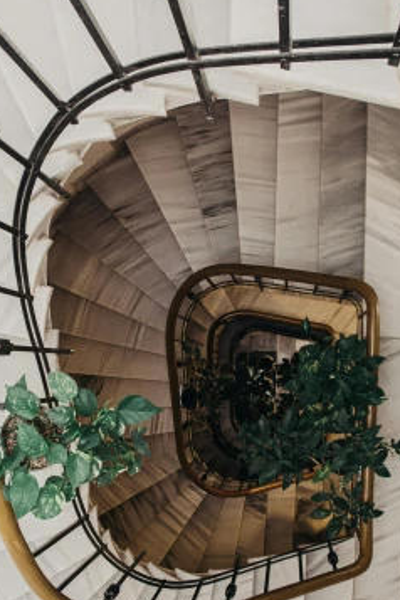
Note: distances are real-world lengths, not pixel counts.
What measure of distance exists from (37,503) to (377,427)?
75.0 inches

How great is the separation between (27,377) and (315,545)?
1714 millimetres

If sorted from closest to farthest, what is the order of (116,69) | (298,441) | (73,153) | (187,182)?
(116,69) → (73,153) → (298,441) → (187,182)

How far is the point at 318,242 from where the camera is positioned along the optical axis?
4151 mm

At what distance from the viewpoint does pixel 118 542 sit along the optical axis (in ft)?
15.0

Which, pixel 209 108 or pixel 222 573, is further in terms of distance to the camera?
pixel 222 573

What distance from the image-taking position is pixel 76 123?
290cm

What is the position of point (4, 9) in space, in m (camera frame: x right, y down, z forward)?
(-0.64, -0.94, 2.66)

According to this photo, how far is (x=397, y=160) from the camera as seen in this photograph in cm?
382

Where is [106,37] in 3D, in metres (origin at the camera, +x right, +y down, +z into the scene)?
(-0.30, -0.82, 2.62)

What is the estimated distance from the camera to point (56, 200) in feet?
11.0

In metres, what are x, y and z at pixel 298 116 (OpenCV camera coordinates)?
(0.46, -0.86, 4.00)

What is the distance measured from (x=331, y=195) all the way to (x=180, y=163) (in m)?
0.91

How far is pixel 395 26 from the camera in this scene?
2.26 meters

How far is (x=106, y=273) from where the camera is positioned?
478 centimetres

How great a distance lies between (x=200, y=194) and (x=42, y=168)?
1577 millimetres

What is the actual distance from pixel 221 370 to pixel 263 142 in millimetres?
1836

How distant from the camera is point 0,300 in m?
3.28

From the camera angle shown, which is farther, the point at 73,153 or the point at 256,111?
the point at 256,111

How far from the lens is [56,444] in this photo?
7.28ft

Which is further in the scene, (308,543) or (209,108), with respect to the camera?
(308,543)

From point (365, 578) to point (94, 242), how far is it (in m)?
2.33

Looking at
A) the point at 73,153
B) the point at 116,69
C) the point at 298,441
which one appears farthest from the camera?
the point at 298,441
